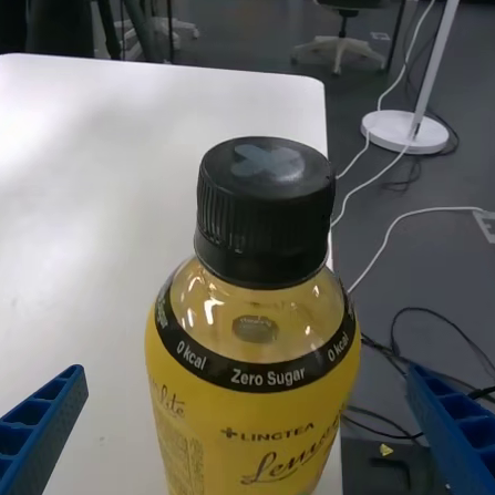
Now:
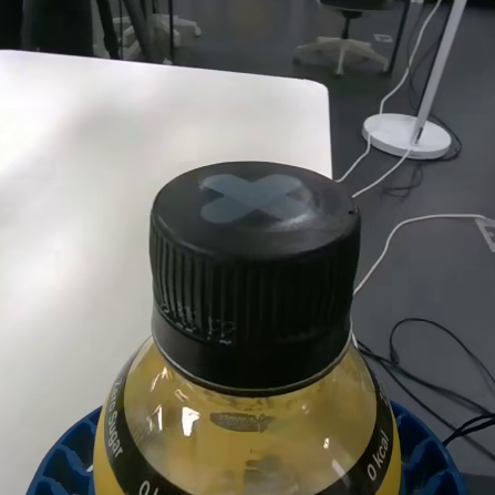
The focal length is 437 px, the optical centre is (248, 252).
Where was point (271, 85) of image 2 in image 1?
[269, 82]
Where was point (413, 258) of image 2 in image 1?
[412, 250]
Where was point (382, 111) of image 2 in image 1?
[380, 108]
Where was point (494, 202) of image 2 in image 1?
[491, 194]
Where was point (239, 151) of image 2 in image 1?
hidden
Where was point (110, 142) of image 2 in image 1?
[118, 136]
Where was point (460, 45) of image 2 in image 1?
[456, 42]
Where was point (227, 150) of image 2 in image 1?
hidden
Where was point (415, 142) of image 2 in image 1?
[413, 137]
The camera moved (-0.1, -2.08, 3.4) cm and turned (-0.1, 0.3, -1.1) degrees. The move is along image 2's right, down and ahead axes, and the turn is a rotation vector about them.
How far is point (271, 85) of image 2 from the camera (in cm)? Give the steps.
Match in image 1: (269, 82)
Lens distortion: small
Corrected for the turn = (269, 82) rotated by (0.1, -0.3, 1.1) degrees = (270, 82)
Disparity in y = 82 - 85 = -3 px, too small to triangulate
Depth ~ 70.0 cm
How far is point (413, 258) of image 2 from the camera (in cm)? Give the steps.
Match in image 1: (412, 250)
Lens distortion: small
Corrected for the turn = (412, 250) rotated by (0.1, -0.3, 1.1) degrees = (409, 252)
Disparity in y = 252 - 258 = -6 px, too small to triangulate
Depth ~ 154.7 cm
